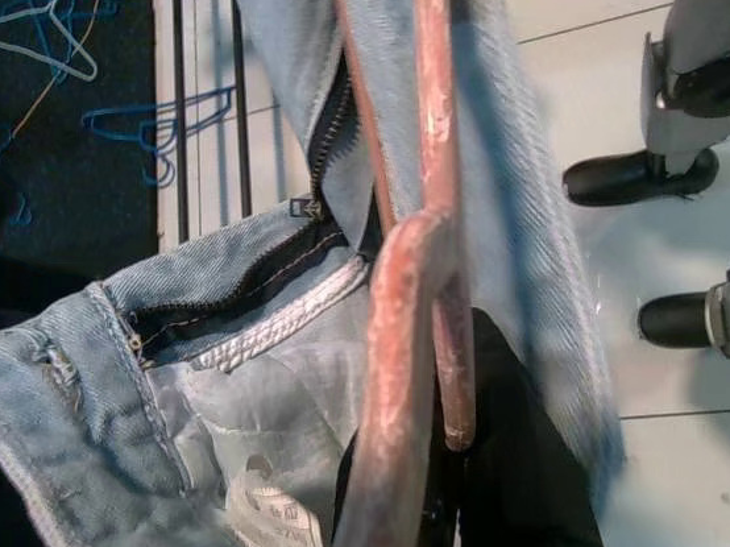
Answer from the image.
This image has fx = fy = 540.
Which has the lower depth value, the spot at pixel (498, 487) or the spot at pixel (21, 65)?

The spot at pixel (498, 487).

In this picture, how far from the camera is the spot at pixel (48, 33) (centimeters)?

105.7 cm.

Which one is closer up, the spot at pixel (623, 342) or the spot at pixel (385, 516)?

The spot at pixel (385, 516).

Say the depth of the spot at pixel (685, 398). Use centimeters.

66.4 cm.

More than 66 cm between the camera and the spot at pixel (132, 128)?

Yes.

